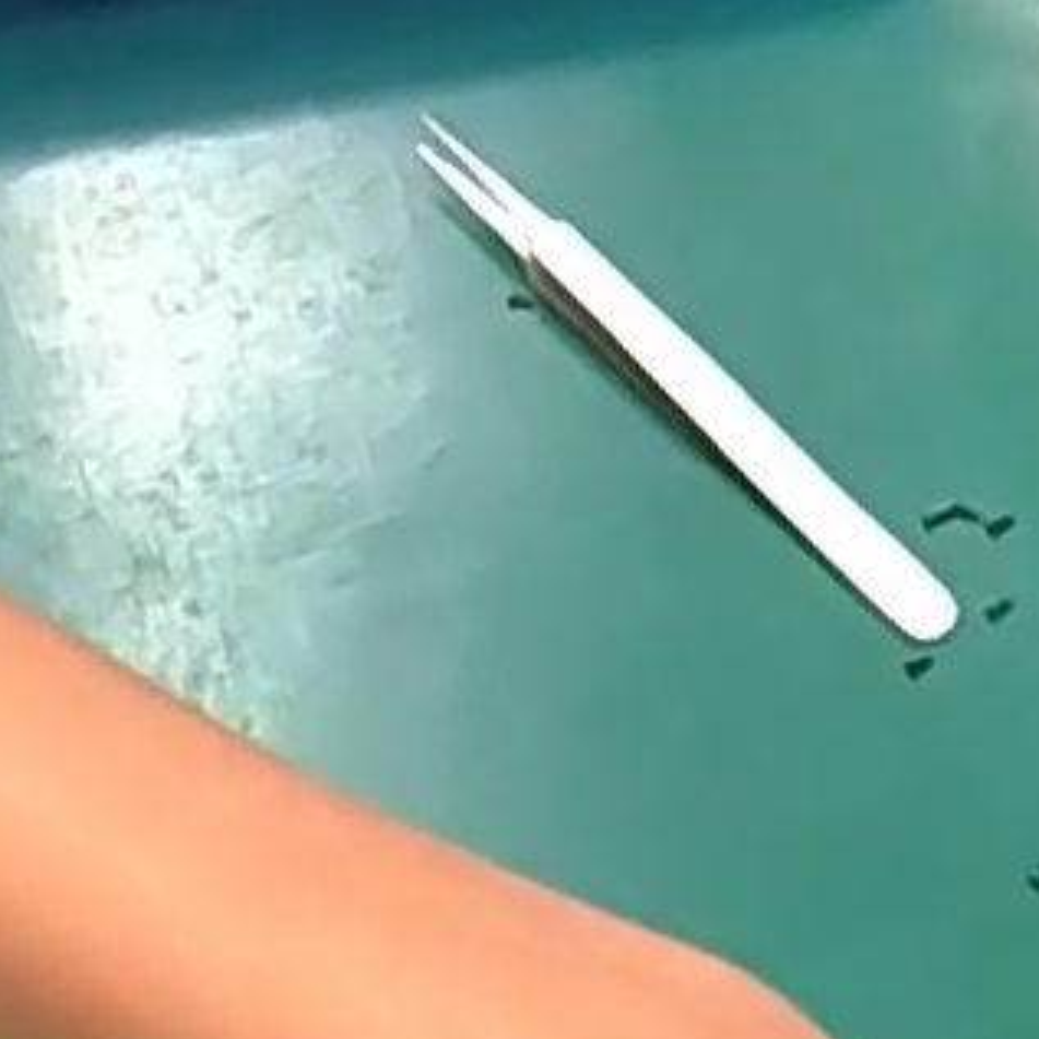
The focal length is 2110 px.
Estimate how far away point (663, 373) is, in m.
0.322
